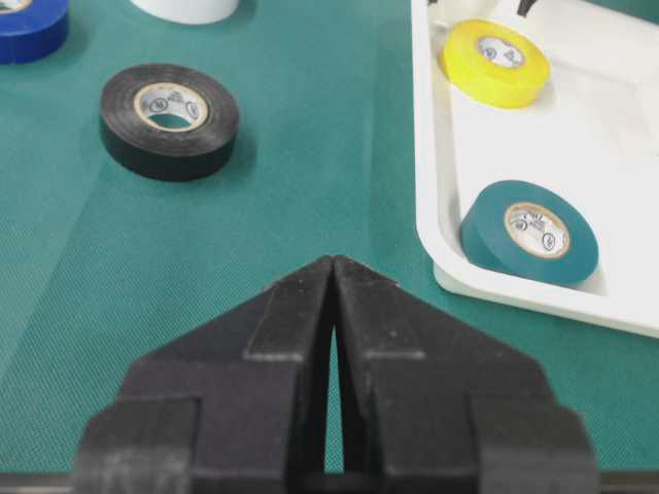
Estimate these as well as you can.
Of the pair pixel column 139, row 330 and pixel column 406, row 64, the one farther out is pixel column 406, row 64.
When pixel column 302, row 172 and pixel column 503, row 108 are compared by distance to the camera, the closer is pixel column 302, row 172.
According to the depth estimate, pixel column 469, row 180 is 0.40 meters from the camera.
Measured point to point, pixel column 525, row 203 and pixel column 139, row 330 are 0.22 meters apart.
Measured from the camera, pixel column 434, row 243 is 0.31 meters away.
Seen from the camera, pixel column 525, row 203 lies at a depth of 0.37 meters.
